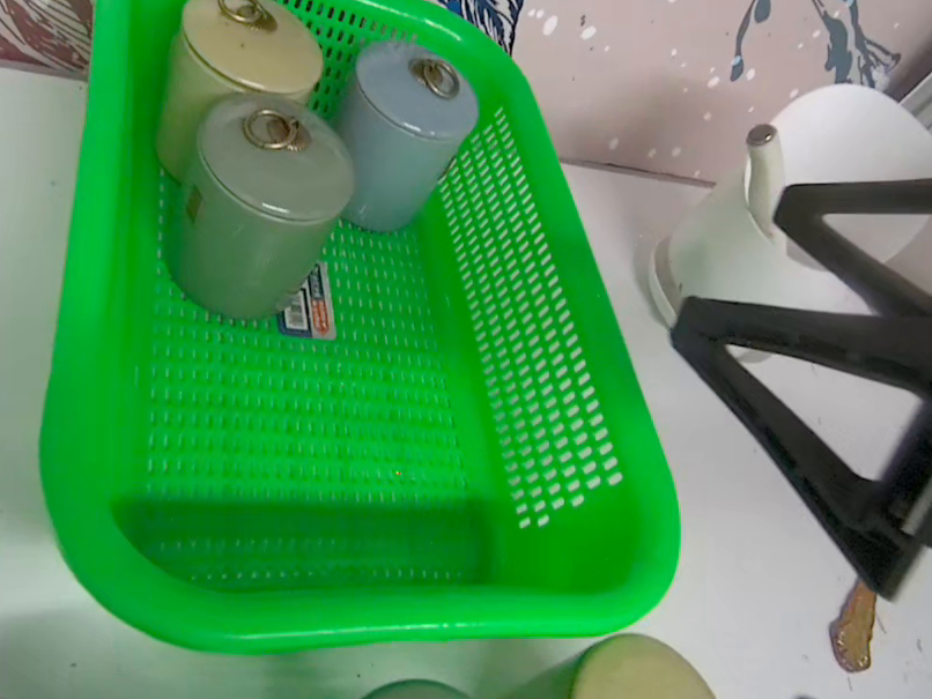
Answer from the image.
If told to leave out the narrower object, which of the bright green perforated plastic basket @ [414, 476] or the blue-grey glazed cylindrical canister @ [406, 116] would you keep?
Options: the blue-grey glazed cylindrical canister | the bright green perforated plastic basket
the bright green perforated plastic basket
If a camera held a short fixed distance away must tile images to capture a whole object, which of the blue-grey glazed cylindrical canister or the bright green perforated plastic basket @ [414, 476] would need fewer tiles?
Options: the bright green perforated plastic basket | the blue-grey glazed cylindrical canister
the blue-grey glazed cylindrical canister
